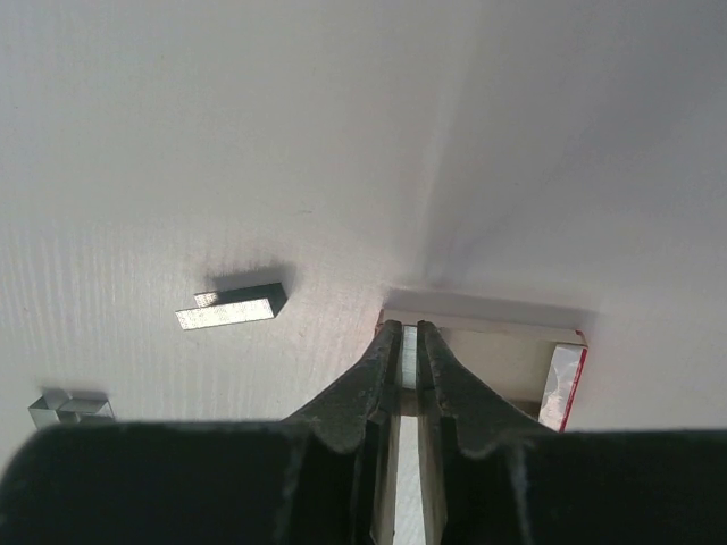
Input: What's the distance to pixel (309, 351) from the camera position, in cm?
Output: roughly 18.1 centimetres
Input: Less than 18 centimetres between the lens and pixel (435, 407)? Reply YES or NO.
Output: YES
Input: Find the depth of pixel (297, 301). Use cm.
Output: roughly 17.3 centimetres
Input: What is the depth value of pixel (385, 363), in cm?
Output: roughly 10.5 centimetres
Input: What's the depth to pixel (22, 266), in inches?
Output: roughly 7.5 inches
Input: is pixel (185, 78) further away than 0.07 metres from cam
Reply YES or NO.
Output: YES
